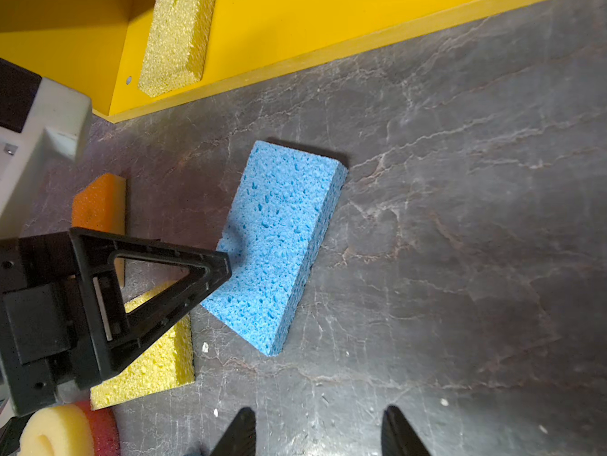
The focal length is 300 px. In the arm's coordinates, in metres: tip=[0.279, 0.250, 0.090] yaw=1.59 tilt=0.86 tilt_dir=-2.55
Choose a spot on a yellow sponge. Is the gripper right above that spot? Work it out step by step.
Yellow sponge: at (160, 371)
Going straight down, the gripper lands at: (393, 387)
Gap right in the image ≈ -0.172 m
Gap up in the image ≈ -0.002 m
Image right, in the arm's axes = (cos(yaw), sin(yaw)) = (cos(1.59), sin(1.59)) = (-0.019, 1.000)
Image up, in the arm's axes = (-sin(yaw), cos(yaw)) = (-1.000, -0.019)
Move = gap right × image right + gap up × image up = -0.172 × (-0.019, 1.000) + (-0.002) × (-1.000, -0.019) = (0.005, -0.172) m
New position = tip + move = (0.279, 0.250) + (0.005, -0.172) = (0.284, 0.078) m
Distance to move = √(0.005² + (-0.172)²) = 0.172 m
Lined up (within 0.02 m)? 0.172 ≥ 0.02, so no
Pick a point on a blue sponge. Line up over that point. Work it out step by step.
Blue sponge: at (287, 195)
Going straight down, the gripper lands at: (393, 387)
Gap right in the image ≈ -0.059 m
Gap up in the image ≈ 0.107 m
Image right, in the arm's axes = (cos(yaw), sin(yaw)) = (cos(1.59), sin(1.59)) = (-0.019, 1.000)
Image up, in the arm's axes = (-sin(yaw), cos(yaw)) = (-1.000, -0.019)
Move = gap right × image right + gap up × image up = -0.059 × (-0.019, 1.000) + 0.107 × (-1.000, -0.019) = (-0.106, -0.061) m
New position = tip + move = (0.279, 0.250) + (-0.106, -0.061) = (0.173, 0.189) m
Distance to move = √((-0.106)² + (-0.061)²) = 0.122 m
Lined up to begin with (within 0.02 m)? 0.122 ≥ 0.02, so no
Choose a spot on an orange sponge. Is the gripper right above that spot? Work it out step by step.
Orange sponge: at (100, 203)
Going straight down, the gripper lands at: (393, 387)
Gap right in the image ≈ -0.288 m
Gap up in the image ≈ 0.144 m
Image right, in the arm's axes = (cos(yaw), sin(yaw)) = (cos(1.59), sin(1.59)) = (-0.019, 1.000)
Image up, in the arm's axes = (-sin(yaw), cos(yaw)) = (-1.000, -0.019)
Move = gap right × image right + gap up × image up = -0.288 × (-0.019, 1.000) + 0.144 × (-1.000, -0.019) = (-0.139, -0.291) m
New position = tip + move = (0.279, 0.250) + (-0.139, -0.291) = (0.140, -0.041) m
Distance to move = √((-0.139)² + (-0.291)²) = 0.322 m
Lined up (within 0.02 m)? 0.322 ≥ 0.02, so no
